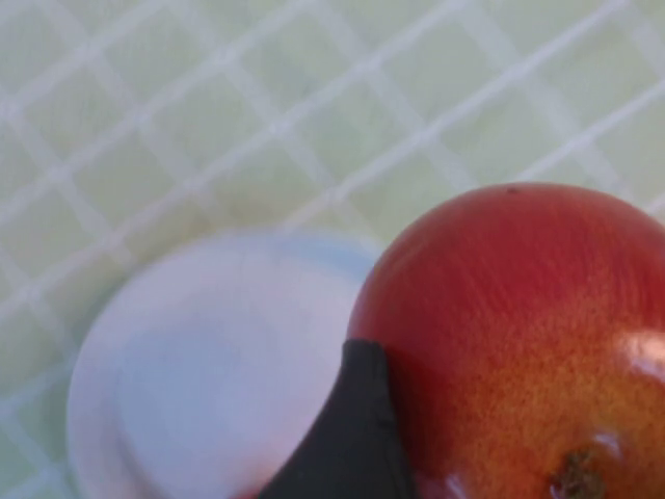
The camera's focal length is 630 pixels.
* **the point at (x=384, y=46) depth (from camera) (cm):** 26.8
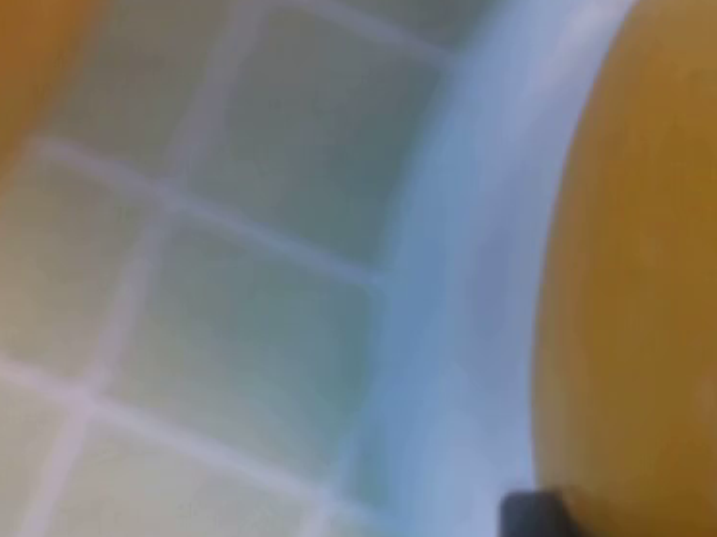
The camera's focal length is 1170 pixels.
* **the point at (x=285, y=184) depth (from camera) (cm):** 21.4
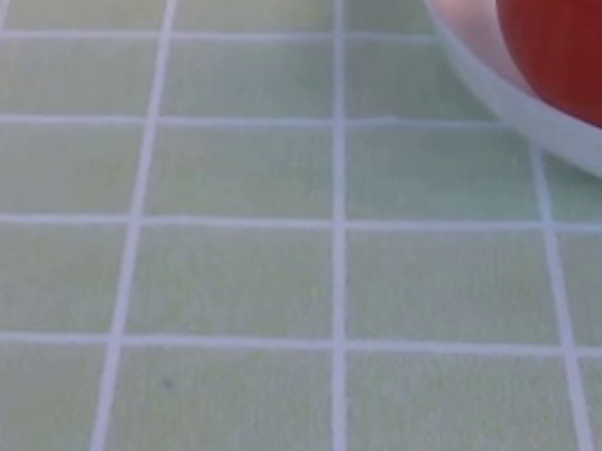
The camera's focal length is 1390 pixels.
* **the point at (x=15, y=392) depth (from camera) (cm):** 28.6
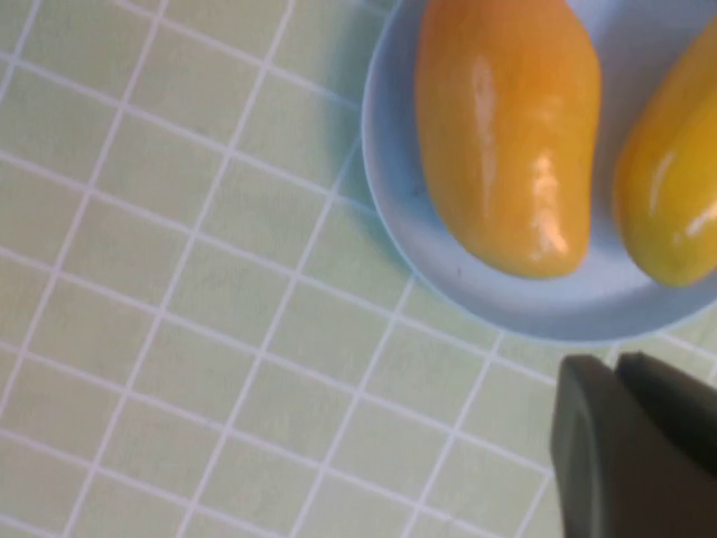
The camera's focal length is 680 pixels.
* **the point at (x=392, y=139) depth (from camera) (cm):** 28.9
